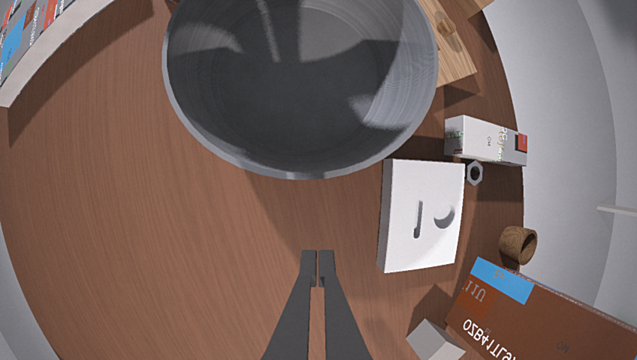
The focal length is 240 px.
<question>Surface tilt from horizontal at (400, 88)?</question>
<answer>About 77 degrees</answer>
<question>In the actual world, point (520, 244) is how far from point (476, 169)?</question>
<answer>About 9.0 centimeters</answer>
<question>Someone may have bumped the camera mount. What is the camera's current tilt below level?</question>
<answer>About 81 degrees</answer>
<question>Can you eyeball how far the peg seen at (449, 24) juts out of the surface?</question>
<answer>About 0.9 centimeters</answer>
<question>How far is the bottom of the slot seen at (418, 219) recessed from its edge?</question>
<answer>About 0.5 centimeters</answer>
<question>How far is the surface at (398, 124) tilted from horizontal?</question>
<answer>About 84 degrees</answer>
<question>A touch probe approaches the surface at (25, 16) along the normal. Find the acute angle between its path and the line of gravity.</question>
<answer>About 0 degrees</answer>
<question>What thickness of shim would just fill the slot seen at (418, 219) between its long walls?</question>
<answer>About 0.6 centimeters</answer>
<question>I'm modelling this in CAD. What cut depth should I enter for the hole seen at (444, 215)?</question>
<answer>About 0.6 centimeters</answer>
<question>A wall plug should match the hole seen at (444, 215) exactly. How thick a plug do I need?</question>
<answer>About 2.1 centimeters</answer>
